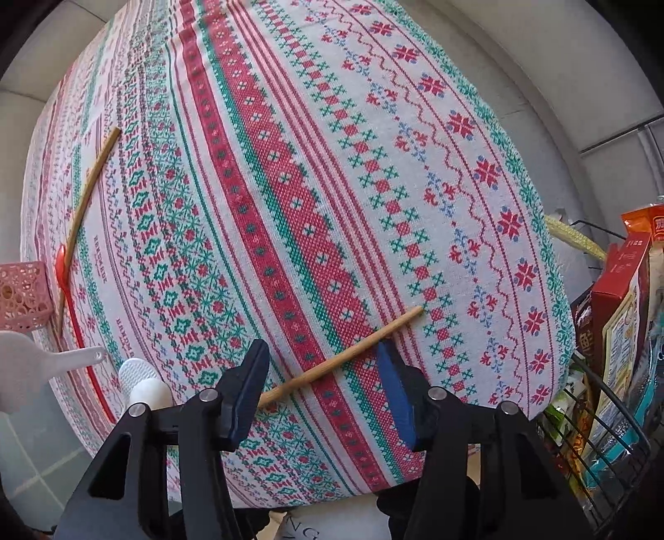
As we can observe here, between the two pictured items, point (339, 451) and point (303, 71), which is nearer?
point (303, 71)

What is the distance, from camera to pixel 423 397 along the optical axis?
75 mm

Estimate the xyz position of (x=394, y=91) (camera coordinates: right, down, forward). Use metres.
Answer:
(0.038, -0.102, 0.106)

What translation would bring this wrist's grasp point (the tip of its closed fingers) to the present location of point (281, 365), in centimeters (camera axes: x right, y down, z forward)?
(-2.4, 0.9, 0.2)

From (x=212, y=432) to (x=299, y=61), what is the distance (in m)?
0.185

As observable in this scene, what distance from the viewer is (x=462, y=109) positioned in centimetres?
10.1

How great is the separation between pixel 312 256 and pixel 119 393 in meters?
0.214

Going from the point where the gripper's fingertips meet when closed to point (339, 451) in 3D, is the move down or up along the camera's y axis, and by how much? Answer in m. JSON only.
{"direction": "down", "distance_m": 0.069}

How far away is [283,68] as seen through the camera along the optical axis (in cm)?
11.2

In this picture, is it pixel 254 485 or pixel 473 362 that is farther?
pixel 254 485

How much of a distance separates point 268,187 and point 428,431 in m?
0.125

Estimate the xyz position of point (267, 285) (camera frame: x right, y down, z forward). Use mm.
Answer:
(-29, 2, 127)

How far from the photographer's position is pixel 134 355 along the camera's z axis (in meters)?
0.149

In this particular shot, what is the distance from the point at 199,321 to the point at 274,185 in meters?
0.088

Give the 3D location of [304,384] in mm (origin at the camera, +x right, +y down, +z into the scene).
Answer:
(-11, 57, 131)

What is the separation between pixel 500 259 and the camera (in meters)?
0.108

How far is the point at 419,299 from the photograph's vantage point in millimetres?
118

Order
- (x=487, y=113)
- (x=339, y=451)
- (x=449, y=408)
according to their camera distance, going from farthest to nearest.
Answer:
(x=339, y=451) → (x=487, y=113) → (x=449, y=408)

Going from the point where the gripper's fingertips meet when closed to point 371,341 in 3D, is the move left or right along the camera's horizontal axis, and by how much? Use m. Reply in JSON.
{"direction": "right", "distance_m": 0.022}

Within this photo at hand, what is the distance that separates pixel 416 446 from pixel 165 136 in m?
0.208

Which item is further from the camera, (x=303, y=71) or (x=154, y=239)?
(x=154, y=239)

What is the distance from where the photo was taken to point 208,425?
62 mm

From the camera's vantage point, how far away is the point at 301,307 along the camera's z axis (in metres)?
0.126

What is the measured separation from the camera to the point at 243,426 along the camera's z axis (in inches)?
2.84

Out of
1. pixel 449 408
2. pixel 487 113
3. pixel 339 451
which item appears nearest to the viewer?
pixel 449 408

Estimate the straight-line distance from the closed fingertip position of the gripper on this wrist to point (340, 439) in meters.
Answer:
0.059

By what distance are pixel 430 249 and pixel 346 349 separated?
65 mm
